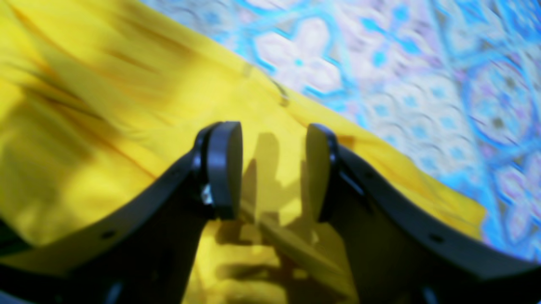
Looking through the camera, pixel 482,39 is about 21.8 cm away.
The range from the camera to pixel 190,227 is 8.6 cm.
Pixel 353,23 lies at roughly 20.9 cm from the camera.
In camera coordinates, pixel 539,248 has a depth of 21.1 cm.
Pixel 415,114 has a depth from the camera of 20.9 cm.
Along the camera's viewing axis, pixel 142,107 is 19.1 cm out.
